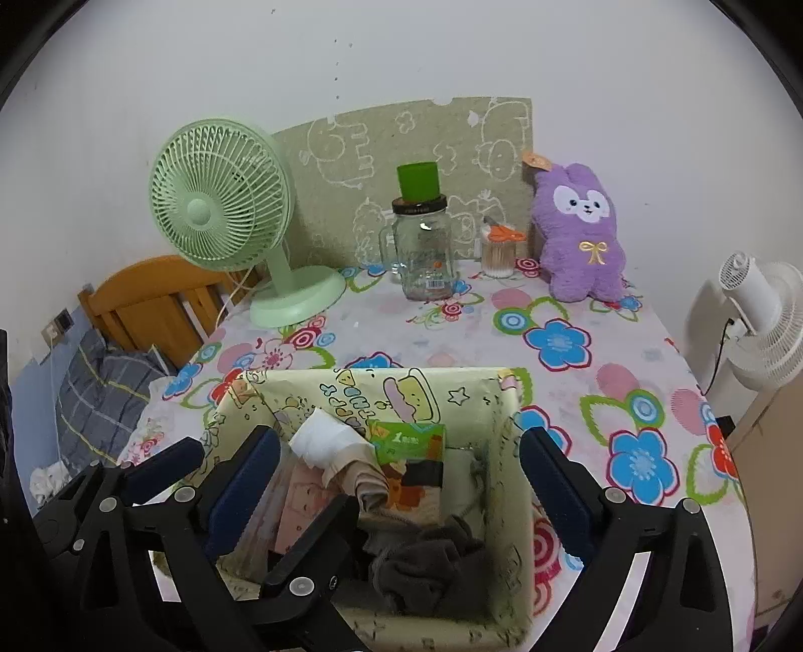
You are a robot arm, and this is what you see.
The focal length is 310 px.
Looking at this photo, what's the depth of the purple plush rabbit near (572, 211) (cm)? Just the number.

34.6

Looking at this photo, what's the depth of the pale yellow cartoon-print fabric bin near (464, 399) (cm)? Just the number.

18.9

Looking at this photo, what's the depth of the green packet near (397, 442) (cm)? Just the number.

18.2

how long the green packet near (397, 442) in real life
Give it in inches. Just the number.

1.8

